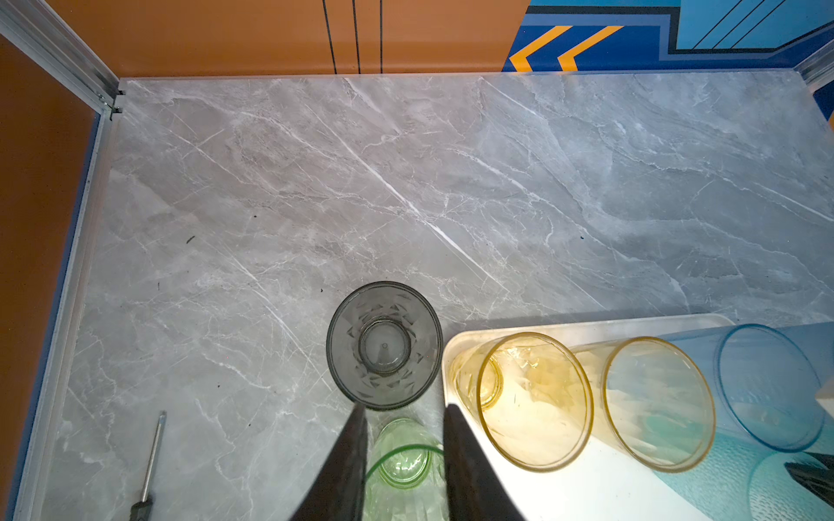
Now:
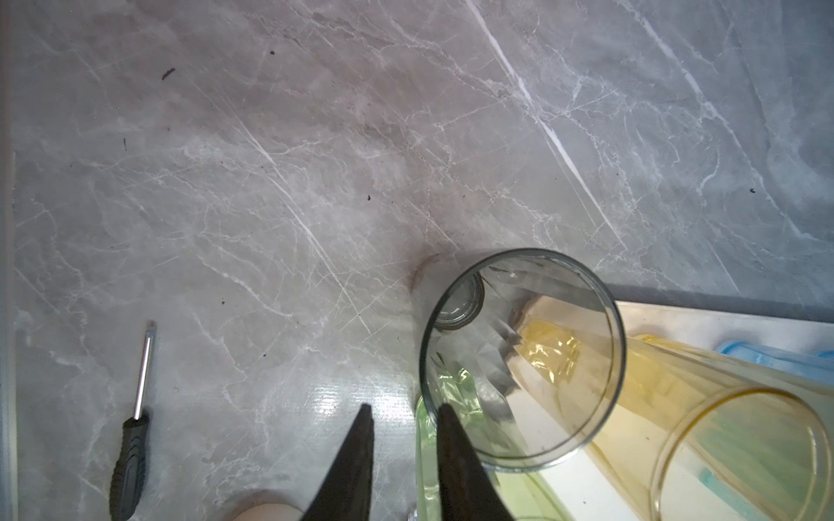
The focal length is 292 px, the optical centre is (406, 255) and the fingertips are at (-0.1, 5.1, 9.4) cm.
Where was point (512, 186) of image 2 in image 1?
[418, 265]
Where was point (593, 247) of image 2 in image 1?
[485, 294]
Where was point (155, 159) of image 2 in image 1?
[177, 292]
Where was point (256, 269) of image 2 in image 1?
[244, 356]
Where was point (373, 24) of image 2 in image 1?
[315, 190]
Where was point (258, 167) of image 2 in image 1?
[245, 284]
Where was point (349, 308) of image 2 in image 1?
[314, 373]
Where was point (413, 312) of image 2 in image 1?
[362, 367]
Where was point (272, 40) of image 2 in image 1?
[255, 210]
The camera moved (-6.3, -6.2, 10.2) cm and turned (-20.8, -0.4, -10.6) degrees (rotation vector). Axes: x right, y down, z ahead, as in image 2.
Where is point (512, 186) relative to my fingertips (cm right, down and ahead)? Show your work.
Same point in image 1: (418, 265)
Lens distortion: small
With the camera's turn undone = (418, 265) rotated by (20.8, 0.4, 10.6) degrees = (429, 158)
Shift in x = 429 - 512 = -83 px
Pixels from centre = 429 - 406 = 23 px
Depth = (focal length * move right - pixels from centre * move ahead) / shift = (292 * (-6.3) - 23 * 10.2) / (-83) = (-1839.6 - 234.6) / (-83) = -2074.2 / (-83) = 25.0 cm
Right of the camera ≈ 9.1 cm
Down from the camera ≈ -5.5 cm
Offset = (right, down, depth) - fingertips = (9.1, -5.5, 25.0) - (-0.1, 5.1, 9.4) = (9.2, -10.6, 15.6) cm
Between the fingers? no
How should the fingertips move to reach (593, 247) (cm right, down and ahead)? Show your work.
Same point in image 1: (485, 294)
Lens distortion: small
With the camera's turn undone = (485, 294) rotated by (20.8, 0.4, 10.6) degrees = (489, 202)
Shift in x = 489 - 593 = -104 px
Pixels from centre = 489 - 406 = 83 px
Depth = (focal length * move right - pixels from centre * move ahead) / shift = (292 * (-6.3) - 83 * 10.2) / (-104) = (-1839.6 - 846.6) / (-104) = -2686.2 / (-104) = 25.8 cm
Right of the camera = (x - centre x) * depth / focal length = (593 - 406) * 25.8 / 292 = 16.5 cm
Down from the camera = (y - centre y) * depth / focal length = (247 - 255) * 25.8 / 292 = -0.7 cm
Offset = (right, down, depth) - fingertips = (16.5, -0.7, 25.8) - (-0.1, 5.1, 9.4) = (16.6, -5.8, 16.4) cm
Between the fingers? no
